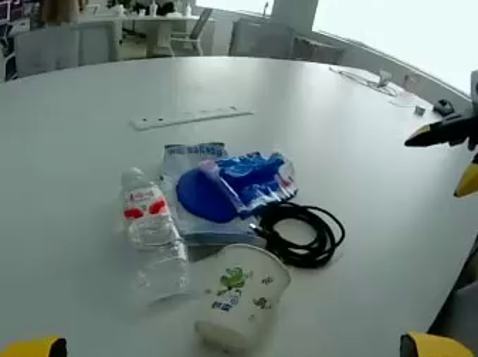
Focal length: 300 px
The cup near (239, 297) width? Just about 7 cm.
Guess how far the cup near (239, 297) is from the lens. It's 23 cm away.
